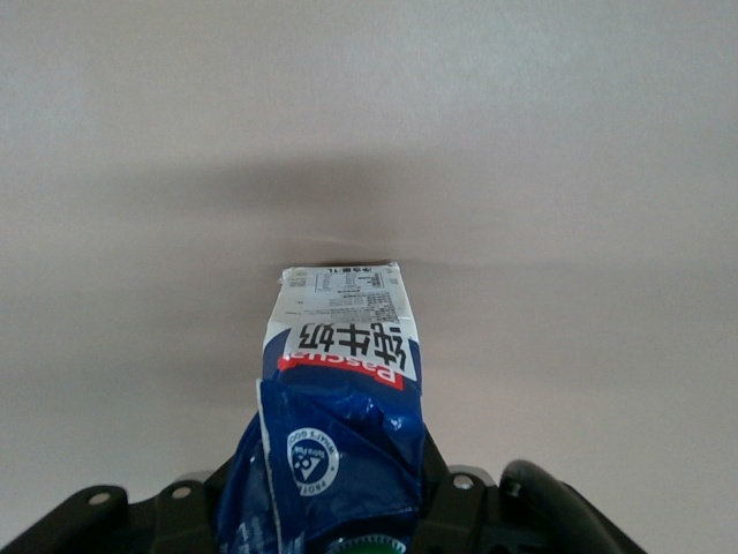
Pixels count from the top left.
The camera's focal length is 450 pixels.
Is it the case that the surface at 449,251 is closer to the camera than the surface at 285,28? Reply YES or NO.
NO
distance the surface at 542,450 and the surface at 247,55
About 14.2 inches
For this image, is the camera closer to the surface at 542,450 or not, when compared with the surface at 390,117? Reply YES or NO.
NO
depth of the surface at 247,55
About 10.6 inches
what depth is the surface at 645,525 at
About 15.1 inches
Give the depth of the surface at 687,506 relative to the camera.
About 14.7 inches
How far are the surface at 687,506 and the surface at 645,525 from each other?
About 1.5 inches
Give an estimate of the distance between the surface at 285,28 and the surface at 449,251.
About 6.8 inches
